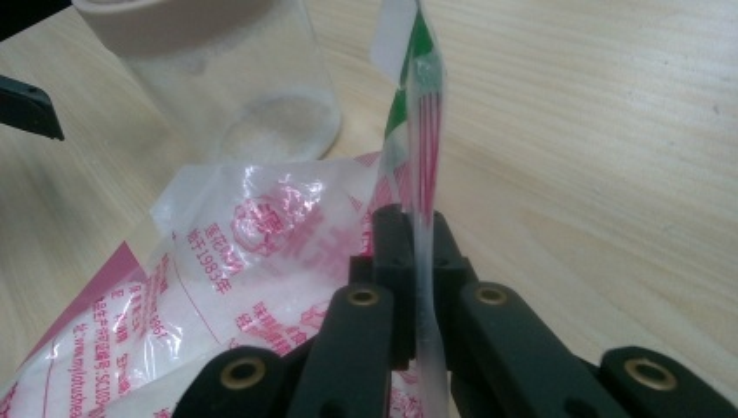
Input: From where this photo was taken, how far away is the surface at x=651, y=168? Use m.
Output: roughly 0.152m
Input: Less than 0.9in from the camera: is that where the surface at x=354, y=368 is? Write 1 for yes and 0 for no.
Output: 0
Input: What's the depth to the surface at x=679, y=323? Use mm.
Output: roughly 119mm
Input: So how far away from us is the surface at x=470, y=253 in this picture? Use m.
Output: roughly 0.146m
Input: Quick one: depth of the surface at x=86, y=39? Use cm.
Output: roughly 35.1cm
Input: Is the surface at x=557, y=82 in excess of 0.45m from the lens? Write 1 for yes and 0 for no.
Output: 0
